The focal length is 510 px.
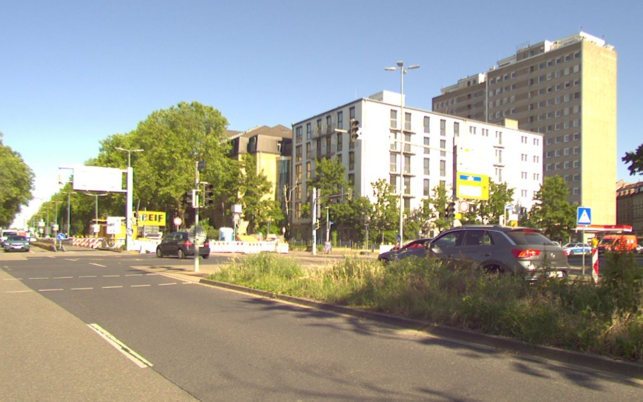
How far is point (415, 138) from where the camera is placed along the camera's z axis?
68.2 m

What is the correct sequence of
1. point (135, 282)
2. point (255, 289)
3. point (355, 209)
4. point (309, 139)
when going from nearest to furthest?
point (255, 289), point (135, 282), point (355, 209), point (309, 139)

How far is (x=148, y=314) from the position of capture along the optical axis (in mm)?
9579

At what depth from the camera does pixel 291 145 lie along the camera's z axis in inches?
3134

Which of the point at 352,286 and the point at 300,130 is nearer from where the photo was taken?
the point at 352,286

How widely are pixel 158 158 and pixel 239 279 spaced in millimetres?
64002

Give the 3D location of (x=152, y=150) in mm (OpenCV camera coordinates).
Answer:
(-24980, -7222, 77570)

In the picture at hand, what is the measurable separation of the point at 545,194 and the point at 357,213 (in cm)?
3044

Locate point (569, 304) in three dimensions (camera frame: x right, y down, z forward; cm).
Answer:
(319, 129, 639)

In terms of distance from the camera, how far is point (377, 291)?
29.2 feet

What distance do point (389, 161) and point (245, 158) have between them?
1912 cm

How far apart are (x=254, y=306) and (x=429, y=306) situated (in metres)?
4.12

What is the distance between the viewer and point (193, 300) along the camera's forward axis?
11.8m

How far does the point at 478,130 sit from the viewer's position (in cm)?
7467

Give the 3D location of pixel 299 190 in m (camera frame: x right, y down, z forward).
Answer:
(-2.91, -1.42, 70.84)

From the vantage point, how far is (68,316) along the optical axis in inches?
375

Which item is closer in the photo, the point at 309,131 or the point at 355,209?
the point at 355,209

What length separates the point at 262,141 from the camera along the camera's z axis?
263 ft

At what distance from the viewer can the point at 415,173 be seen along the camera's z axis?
67.7m

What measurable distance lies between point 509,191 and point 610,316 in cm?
7613

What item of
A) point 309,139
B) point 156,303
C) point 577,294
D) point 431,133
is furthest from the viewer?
point 309,139

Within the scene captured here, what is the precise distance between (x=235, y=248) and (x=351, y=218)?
16752mm
